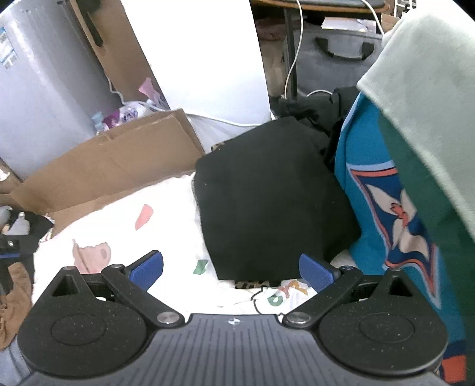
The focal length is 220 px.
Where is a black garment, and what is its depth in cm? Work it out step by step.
Pixel: (271, 204)
Endpoints: (203, 235), (334, 177)
Size in pixels = sqrt((334 - 203)^2 + (235 - 177)^2) = 143 px
True size: about 26.2 cm
Distance from the camera = focal length * true size / size in pixels = 220 * 26.2 / 143 = 40.3 cm
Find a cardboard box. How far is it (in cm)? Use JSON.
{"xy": [131, 157], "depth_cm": 52.8}
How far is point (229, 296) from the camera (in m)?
0.40
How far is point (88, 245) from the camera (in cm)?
57.2
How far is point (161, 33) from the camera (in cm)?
31.1
